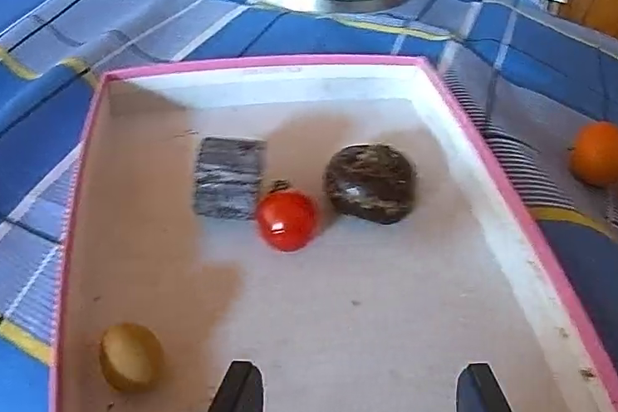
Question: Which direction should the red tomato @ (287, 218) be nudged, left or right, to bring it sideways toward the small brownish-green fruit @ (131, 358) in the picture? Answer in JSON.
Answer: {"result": "left"}

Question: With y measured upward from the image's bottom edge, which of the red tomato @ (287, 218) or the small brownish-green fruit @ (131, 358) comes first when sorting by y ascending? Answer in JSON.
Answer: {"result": "the small brownish-green fruit"}

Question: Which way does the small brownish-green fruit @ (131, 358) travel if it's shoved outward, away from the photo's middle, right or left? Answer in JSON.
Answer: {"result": "left"}

